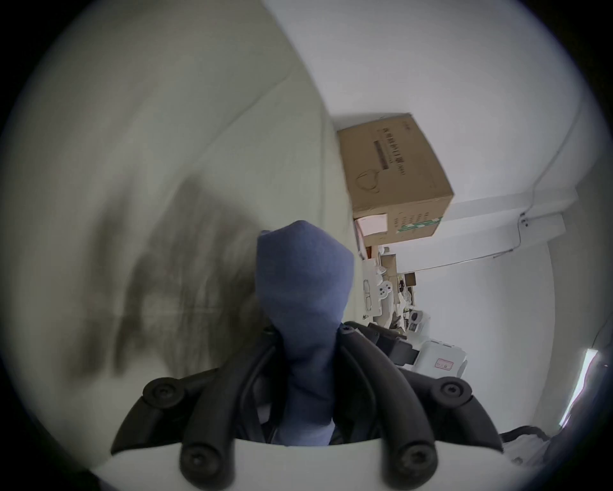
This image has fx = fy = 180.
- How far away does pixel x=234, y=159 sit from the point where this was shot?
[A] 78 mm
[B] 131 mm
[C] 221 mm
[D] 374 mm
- B
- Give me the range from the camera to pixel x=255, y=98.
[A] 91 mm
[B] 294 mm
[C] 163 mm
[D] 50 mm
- C
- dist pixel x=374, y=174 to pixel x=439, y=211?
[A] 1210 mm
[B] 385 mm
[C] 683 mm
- B
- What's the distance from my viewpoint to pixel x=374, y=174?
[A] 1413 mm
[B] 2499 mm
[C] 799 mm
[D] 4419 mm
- C
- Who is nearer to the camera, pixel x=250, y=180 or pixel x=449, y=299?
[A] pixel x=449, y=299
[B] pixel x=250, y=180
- B
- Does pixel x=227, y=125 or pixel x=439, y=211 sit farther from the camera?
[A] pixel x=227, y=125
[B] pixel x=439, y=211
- B
